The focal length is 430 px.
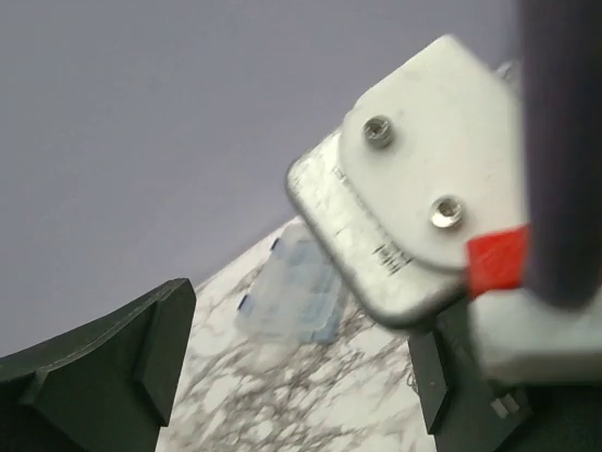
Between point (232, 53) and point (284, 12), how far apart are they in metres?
0.11

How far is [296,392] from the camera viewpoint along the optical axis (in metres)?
0.48

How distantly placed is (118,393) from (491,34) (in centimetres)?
98.9

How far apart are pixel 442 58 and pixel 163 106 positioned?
0.64 m

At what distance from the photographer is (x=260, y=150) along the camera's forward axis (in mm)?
738

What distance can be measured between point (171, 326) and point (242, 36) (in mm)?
626

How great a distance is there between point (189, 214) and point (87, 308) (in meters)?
0.23

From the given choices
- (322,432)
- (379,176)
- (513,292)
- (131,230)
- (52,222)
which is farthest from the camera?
(131,230)

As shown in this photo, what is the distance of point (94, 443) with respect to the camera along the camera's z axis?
8.5 centimetres

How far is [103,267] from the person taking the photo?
2.263 feet

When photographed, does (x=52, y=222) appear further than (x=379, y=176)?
Yes

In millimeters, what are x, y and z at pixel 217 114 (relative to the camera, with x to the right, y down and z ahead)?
(-133, -176, 688)

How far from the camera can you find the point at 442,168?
0.07m

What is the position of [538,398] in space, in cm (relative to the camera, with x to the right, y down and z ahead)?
(3.6, 2.6, 6.2)

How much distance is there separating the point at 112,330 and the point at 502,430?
84 millimetres

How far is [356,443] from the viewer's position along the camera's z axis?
395 millimetres

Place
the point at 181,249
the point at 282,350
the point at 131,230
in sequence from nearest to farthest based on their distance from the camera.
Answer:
1. the point at 282,350
2. the point at 131,230
3. the point at 181,249

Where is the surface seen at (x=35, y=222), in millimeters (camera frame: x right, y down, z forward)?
(-384, -5, 627)

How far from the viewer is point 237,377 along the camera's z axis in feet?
1.76

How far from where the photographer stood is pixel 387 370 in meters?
0.44

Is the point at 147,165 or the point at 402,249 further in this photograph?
the point at 147,165

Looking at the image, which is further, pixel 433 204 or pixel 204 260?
pixel 204 260

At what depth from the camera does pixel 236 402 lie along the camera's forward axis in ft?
1.66
